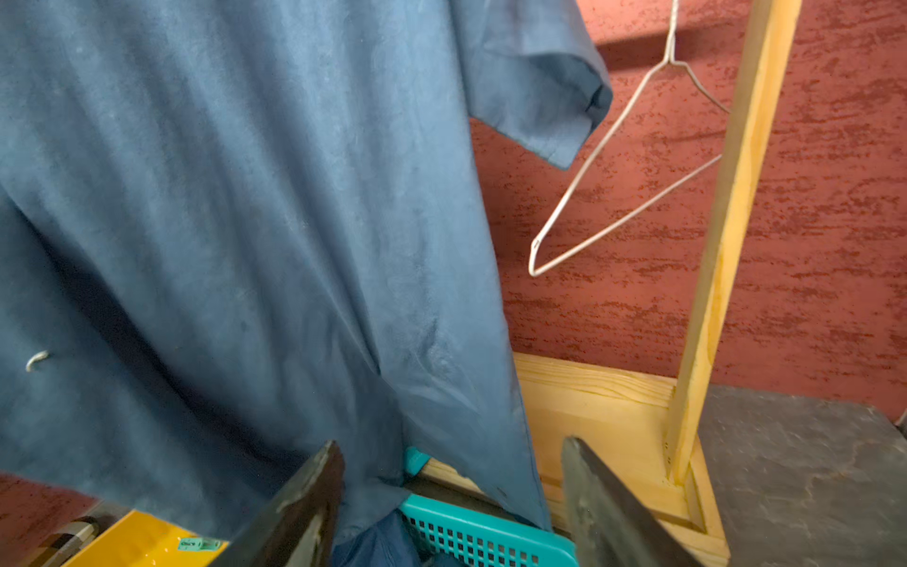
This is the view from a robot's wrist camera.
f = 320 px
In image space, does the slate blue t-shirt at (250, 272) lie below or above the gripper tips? above
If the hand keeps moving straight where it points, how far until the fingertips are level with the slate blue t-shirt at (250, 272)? 4.8 inches
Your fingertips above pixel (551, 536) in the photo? yes
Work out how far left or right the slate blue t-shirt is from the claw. left 5.1 inches
